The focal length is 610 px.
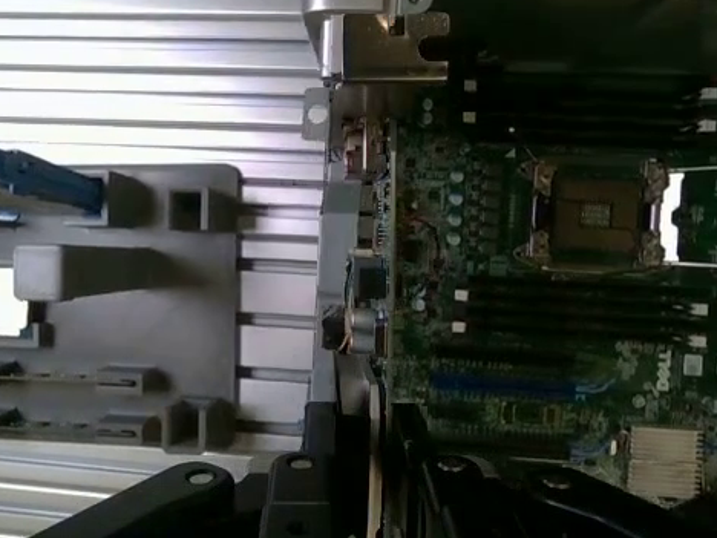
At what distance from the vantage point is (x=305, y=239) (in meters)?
0.43

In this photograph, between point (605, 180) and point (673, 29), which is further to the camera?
point (605, 180)

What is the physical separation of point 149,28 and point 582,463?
0.43 m

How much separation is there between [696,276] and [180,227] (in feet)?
1.12

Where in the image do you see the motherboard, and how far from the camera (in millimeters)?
[563, 290], 405 millimeters

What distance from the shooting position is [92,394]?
0.43 metres

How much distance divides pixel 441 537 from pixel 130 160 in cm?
41.1

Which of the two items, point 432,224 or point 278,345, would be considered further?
point 278,345

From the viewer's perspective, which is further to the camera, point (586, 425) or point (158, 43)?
point (158, 43)

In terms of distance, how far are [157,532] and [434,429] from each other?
0.34m

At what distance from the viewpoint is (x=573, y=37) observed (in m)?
0.34

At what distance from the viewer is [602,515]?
97 millimetres

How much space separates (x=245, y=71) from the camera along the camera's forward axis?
0.44 meters

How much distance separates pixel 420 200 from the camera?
0.41 meters

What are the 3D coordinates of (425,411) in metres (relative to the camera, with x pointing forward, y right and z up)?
(0.412, 0.044, -0.096)

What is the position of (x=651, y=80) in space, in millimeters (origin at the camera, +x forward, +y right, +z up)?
(401, 189, 122)

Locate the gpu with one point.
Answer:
(359, 413)

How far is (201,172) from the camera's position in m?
0.43

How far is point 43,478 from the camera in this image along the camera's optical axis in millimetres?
444
